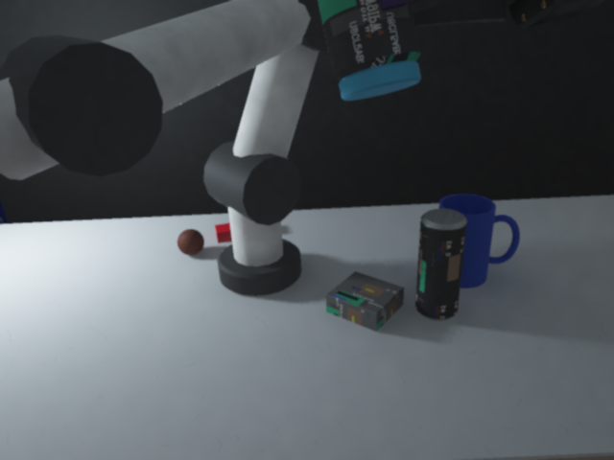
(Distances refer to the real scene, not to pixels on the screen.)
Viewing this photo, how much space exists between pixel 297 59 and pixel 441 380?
0.415 m

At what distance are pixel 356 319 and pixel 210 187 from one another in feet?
0.866

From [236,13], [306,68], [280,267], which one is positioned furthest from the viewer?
[280,267]

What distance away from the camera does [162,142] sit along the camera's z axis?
1.186 meters

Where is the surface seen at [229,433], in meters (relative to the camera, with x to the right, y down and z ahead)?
(-0.075, 0.198, 0.494)

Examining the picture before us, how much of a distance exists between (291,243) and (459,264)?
0.858 feet

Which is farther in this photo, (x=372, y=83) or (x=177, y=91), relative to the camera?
(x=177, y=91)

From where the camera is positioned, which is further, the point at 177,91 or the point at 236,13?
the point at 236,13

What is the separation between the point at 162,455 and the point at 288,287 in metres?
0.296

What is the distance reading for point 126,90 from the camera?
36.3 cm

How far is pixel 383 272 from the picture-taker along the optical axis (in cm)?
74.8

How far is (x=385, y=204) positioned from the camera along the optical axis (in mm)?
1267

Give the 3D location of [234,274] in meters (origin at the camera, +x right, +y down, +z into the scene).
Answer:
(-0.099, 0.061, 0.699)

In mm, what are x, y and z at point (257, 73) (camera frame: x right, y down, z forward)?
(-63, -200, 651)

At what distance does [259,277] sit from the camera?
691mm

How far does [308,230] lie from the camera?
2.901 ft

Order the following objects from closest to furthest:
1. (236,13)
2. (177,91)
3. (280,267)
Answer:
(177,91) → (236,13) → (280,267)

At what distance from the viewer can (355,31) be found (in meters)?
0.368

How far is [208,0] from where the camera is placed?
1.055 m

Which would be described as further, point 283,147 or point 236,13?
point 283,147

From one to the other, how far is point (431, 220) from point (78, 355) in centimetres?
44.8

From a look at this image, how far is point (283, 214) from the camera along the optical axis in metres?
0.681

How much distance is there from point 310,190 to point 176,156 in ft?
1.079
